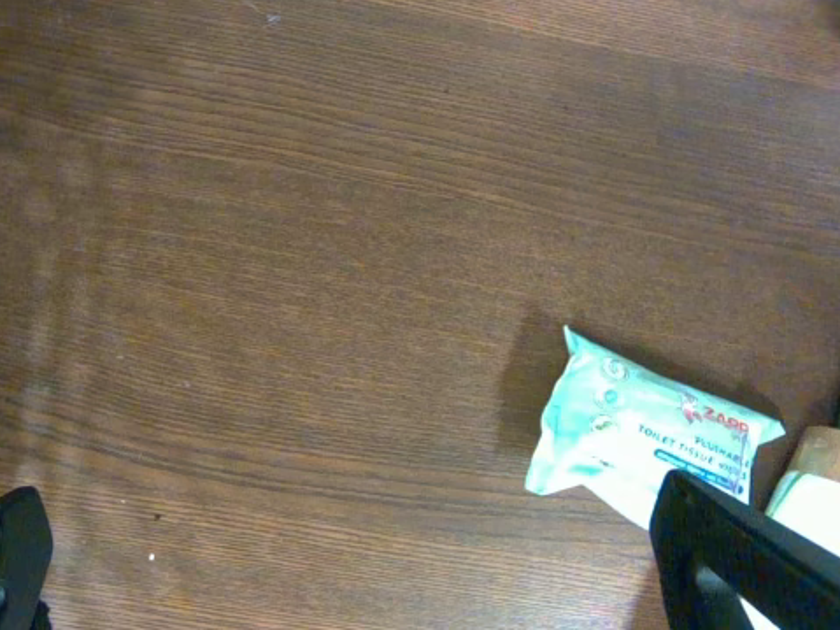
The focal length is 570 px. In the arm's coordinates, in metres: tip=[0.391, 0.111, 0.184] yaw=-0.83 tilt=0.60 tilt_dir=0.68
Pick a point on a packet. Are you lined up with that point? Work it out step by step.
Packet: pixel (635, 427)
Spot straight below the gripper: (319, 438)
Offset right in the image ≈ 0.148 m
Offset up in the image ≈ 0.009 m
Image right, in the arm's axes = (cos(yaw), sin(yaw)) = (cos(-0.83), sin(-0.83)) = (0.675, -0.738)
Image up, in the arm's axes = (-sin(yaw), cos(yaw)) = (0.738, 0.675)
Move = offset right × image right + offset up × image up = 0.148 × (0.675, -0.738) + 0.009 × (0.738, 0.675) = (0.107, -0.103) m
New position = tip + move = (0.391, 0.111) + (0.107, -0.103) = (0.498, 0.008) m
Distance to move = √(0.107² + (-0.103)²) = 0.149 m
Lined up (within 0.02 m)? 0.149 ≥ 0.02, so no
